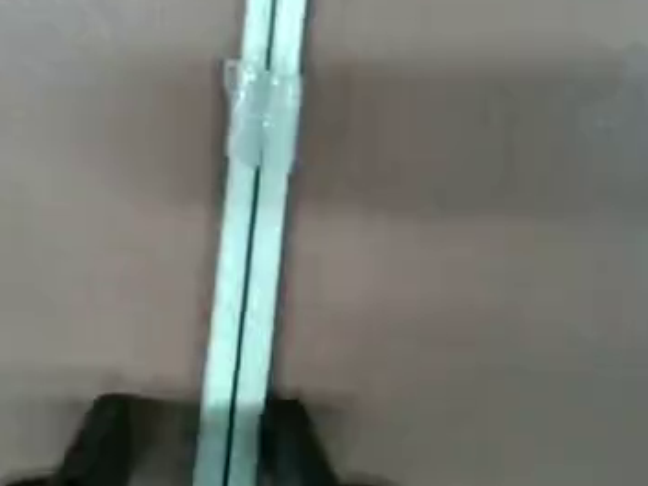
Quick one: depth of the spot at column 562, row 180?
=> 5.9 inches.
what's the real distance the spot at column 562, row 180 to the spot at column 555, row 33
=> 1.2 inches.
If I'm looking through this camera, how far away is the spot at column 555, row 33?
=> 5.6 inches.
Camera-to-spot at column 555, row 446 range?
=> 6.5 inches.
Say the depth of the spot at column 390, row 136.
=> 5.7 inches.
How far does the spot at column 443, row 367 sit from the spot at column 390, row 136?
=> 2.0 inches.
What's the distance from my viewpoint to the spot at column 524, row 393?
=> 6.3 inches.
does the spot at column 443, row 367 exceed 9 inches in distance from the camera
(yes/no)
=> No.
